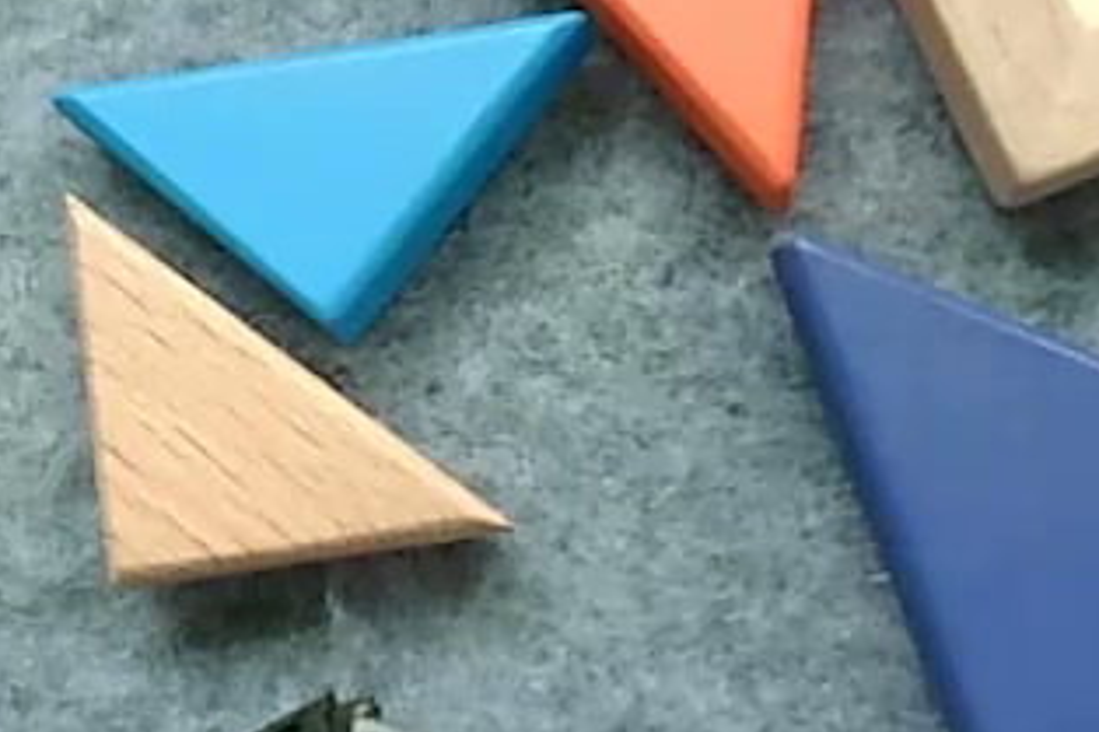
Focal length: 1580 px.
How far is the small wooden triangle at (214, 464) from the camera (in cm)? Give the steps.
Actual span: about 2.4 cm
Edge pixels: (126, 584), (292, 359)
Apparent span = sqrt((292 - 126)^2 + (584 - 359)^2) = 280 px
Depth = focal length * actual span / apparent span = 1580 * 2.4 / 280 = 13.5 cm
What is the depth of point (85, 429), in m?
0.145
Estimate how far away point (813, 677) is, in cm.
13.3
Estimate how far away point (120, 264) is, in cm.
13.6
